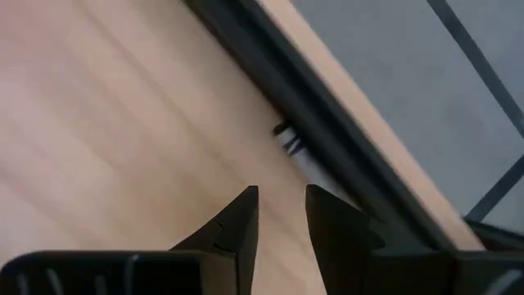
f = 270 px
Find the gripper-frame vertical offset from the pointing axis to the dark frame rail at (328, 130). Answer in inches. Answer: 0.8 inches up.
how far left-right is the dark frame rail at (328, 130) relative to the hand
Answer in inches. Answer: 0.8 inches to the right.
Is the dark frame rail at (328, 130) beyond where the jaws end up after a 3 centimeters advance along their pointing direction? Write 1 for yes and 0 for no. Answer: 0
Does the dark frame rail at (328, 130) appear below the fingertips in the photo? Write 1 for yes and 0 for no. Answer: 0.
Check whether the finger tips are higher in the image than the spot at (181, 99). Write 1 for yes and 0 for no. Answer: 0.
